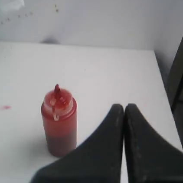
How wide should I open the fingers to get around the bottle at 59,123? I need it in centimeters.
6.8 cm
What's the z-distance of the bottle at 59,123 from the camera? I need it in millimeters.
423 mm
